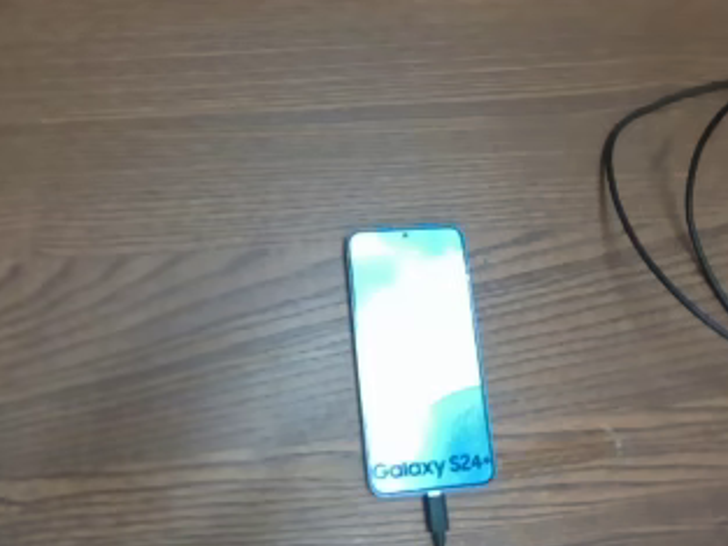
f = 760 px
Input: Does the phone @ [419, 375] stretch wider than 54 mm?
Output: Yes.
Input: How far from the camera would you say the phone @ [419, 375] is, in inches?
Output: About 17.8 in.
